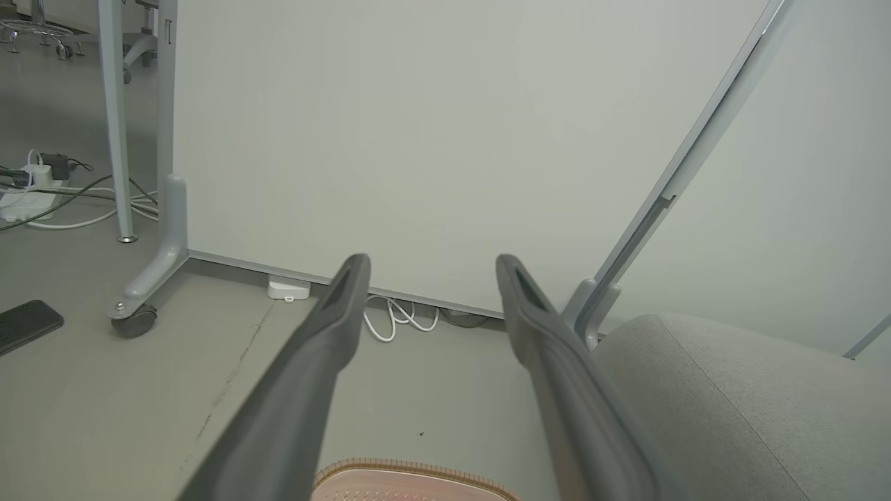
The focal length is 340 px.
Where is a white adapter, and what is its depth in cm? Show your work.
Position in the image: (289, 289)
Edges: (268, 286), (309, 294)
Size in pixels = √((309 − 268)² + (294 − 286)²) = 42 px
Real size ≈ 9.1 cm
Distance from the camera = focal length × real size / size in pixels = 340 × 9.1 / 42 = 73.7 cm
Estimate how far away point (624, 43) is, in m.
0.60
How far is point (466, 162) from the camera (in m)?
0.68
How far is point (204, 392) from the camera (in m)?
0.55
